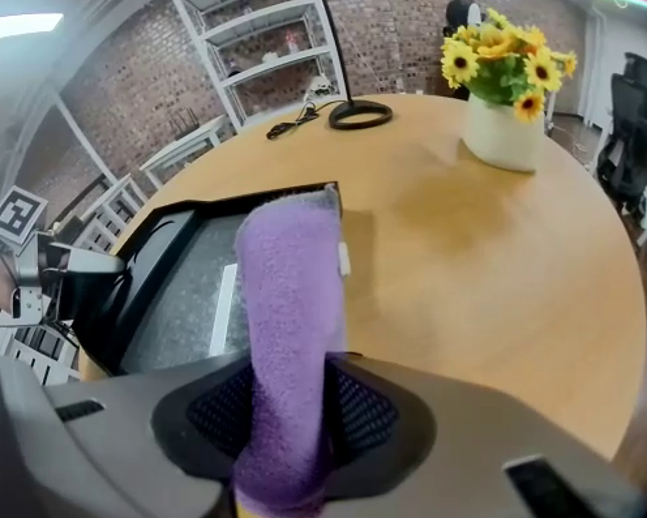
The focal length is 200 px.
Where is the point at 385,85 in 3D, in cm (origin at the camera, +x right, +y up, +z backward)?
(74.5, 189.1, -172.9)

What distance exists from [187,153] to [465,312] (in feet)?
6.53

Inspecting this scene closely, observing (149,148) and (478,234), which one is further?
(149,148)

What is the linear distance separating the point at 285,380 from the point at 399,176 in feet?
0.77

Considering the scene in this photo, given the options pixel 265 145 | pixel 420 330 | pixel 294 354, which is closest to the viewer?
pixel 294 354

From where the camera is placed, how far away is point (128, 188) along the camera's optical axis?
6.137ft

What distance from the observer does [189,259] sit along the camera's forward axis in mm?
197

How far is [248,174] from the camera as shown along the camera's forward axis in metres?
0.33

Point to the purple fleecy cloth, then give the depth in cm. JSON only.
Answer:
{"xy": [287, 300], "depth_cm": 9.1}

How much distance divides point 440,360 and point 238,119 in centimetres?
188.9

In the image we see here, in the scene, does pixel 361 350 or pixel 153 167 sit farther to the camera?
pixel 153 167

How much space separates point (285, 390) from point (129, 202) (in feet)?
11.31

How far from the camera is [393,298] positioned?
13.6 cm

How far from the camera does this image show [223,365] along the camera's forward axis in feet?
0.23

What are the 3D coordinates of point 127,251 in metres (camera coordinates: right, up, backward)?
(-0.277, 0.010, -0.200)

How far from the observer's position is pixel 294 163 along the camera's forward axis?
306 mm

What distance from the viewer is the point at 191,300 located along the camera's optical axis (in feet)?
0.52

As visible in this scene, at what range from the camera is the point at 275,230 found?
9.7 centimetres
